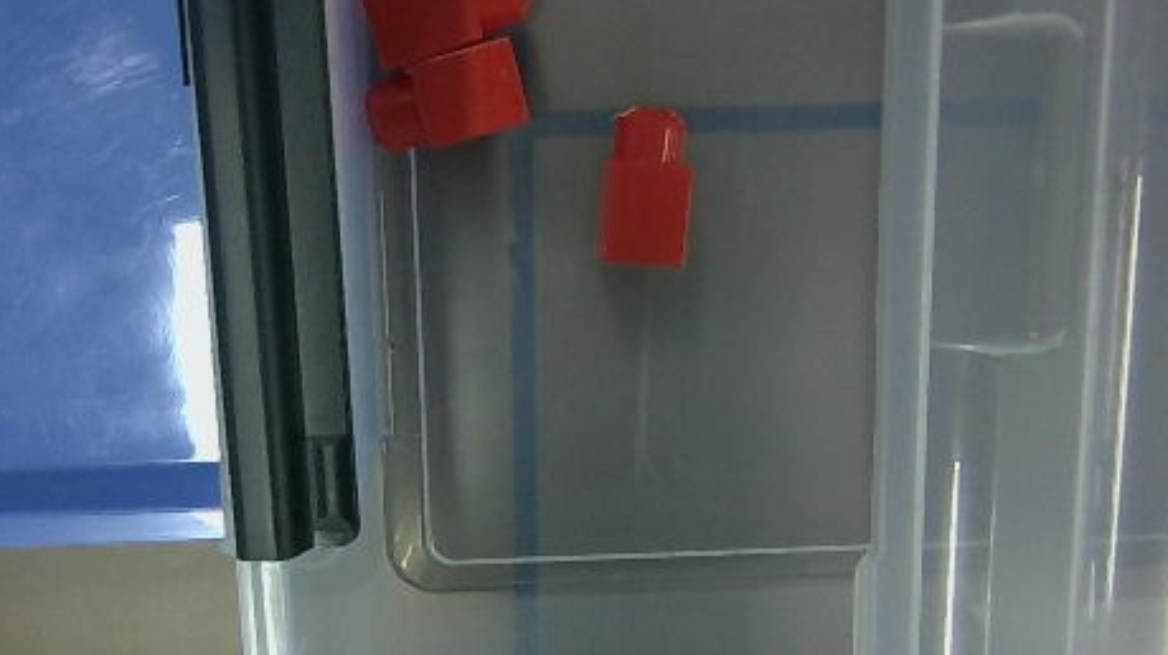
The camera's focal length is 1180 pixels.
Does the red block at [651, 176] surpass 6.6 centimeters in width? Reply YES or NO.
NO
